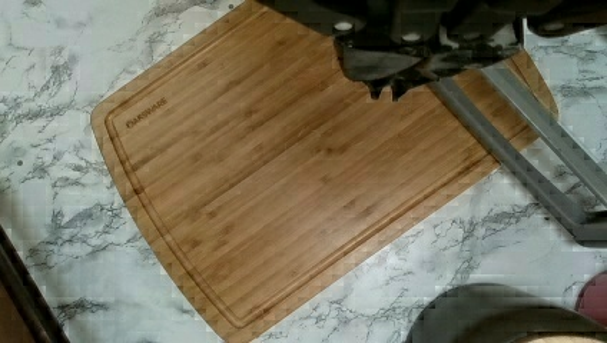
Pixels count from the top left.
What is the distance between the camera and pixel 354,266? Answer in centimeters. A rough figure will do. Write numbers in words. Forty-four centimetres
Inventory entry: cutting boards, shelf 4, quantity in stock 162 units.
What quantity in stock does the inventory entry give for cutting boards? 162 units
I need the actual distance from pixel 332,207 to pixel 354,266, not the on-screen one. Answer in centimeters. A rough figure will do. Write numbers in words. Six centimetres
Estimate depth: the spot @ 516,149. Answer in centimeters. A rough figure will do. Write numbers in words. Forty-two centimetres
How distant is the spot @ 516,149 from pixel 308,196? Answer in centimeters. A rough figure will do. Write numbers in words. Twenty centimetres
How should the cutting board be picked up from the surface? Grip it firmly by an edge.
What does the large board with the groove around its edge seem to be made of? It seems to be made of wood or bamboo.
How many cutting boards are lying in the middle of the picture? There is one cutting board.
